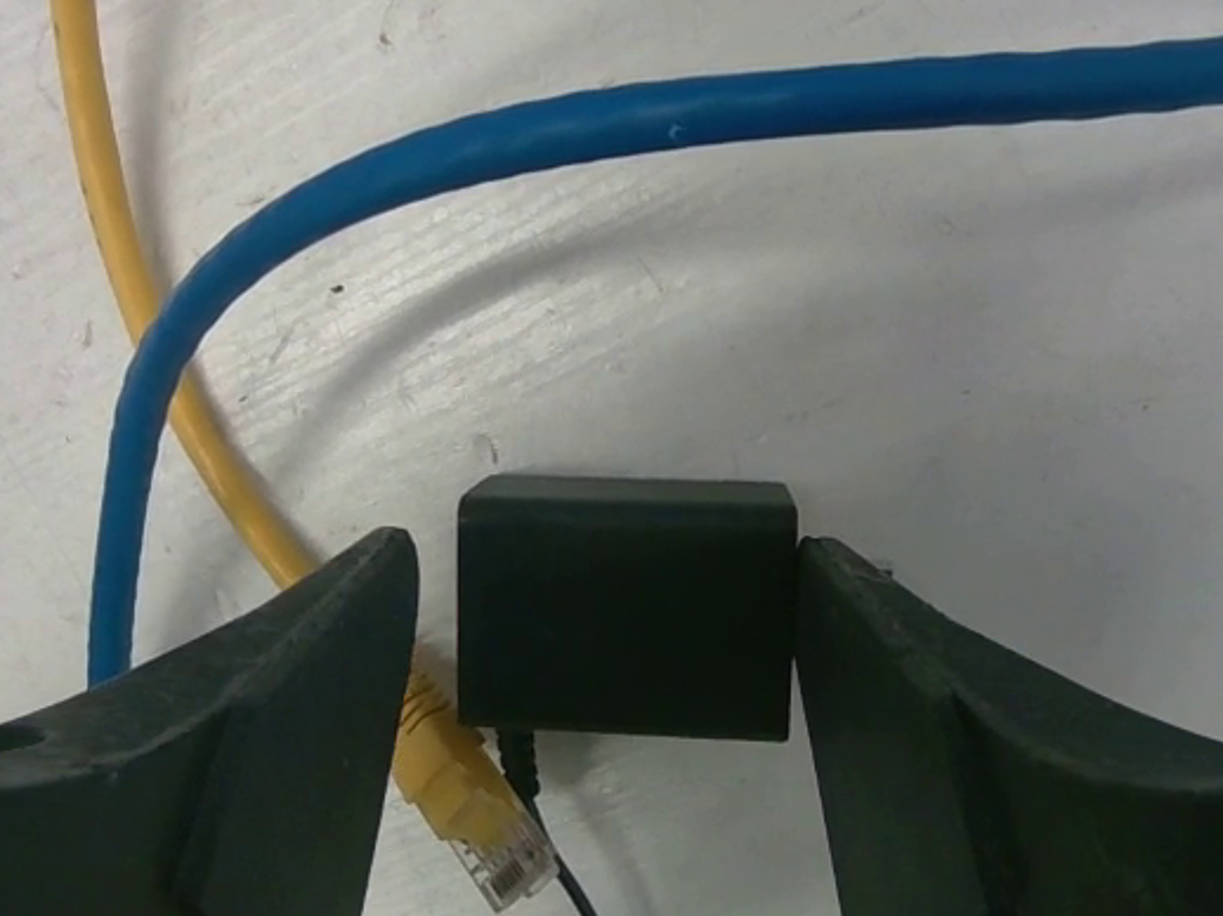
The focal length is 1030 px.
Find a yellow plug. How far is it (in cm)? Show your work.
Pixel: (487, 820)
Opposite edges: (414, 807), (493, 759)
Size in pixels = √((493 - 414)² + (807 - 759)²) = 92 px
Physical size ≈ 1.4 cm
Depth = focal length · physical size / size in pixels = 1030 · 1.4 / 92 = 15.7 cm
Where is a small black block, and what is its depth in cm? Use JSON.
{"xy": [626, 607], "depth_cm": 14.6}
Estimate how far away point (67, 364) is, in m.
0.175
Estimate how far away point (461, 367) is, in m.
0.169
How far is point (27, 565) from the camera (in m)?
0.179
